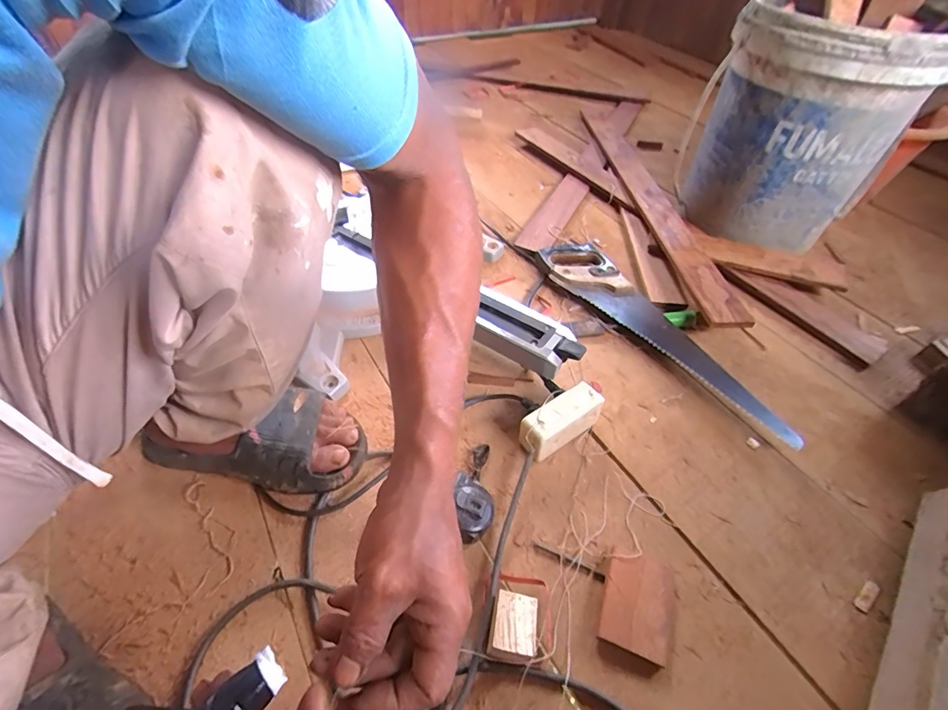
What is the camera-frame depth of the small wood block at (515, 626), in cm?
42.1
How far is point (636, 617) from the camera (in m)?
0.44
